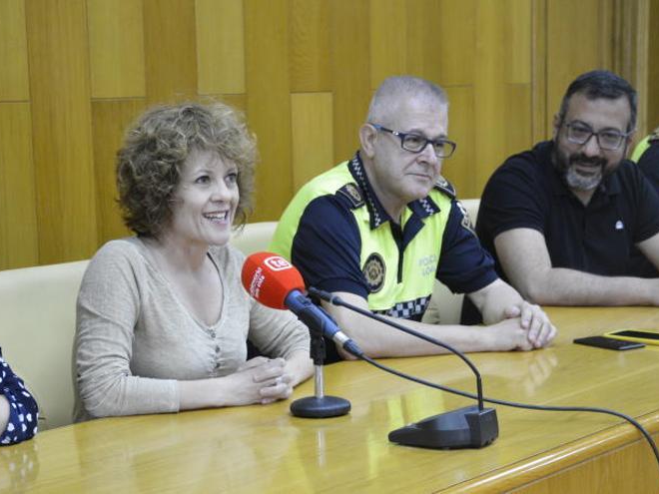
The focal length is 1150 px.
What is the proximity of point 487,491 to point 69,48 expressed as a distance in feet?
6.90

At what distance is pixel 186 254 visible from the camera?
98.6 inches

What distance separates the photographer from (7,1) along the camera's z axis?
3.17 m

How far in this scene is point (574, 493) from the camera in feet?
6.47

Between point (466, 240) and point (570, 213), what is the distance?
1.76 ft

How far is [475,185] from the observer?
4.91m

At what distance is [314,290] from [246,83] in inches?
80.9

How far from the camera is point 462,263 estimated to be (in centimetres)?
317

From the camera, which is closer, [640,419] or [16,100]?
[640,419]

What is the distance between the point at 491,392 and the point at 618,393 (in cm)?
25

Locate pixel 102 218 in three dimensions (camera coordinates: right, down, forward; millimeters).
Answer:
(-696, -89, 3506)

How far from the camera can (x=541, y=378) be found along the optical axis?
2489 mm

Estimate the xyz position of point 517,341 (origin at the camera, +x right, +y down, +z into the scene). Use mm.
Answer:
(456, 230, 2790)

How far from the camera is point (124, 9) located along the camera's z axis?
351 cm

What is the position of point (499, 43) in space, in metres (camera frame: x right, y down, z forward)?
(0.74, -0.89, 5.03)

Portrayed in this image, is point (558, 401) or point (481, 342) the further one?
point (481, 342)

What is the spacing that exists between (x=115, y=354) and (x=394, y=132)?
1082mm

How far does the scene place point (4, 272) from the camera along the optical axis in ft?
8.86

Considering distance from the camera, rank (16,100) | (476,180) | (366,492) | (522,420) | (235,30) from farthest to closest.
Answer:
1. (476,180)
2. (235,30)
3. (16,100)
4. (522,420)
5. (366,492)

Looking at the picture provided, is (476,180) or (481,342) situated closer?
(481,342)

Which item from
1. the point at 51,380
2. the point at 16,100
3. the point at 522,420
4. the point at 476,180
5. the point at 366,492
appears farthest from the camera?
the point at 476,180

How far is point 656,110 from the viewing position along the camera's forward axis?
6.13m

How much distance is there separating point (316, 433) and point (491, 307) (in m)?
1.12
